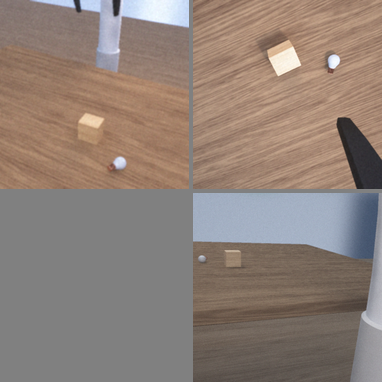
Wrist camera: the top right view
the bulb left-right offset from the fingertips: right 10.8 cm
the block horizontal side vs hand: right
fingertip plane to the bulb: 23.4 cm
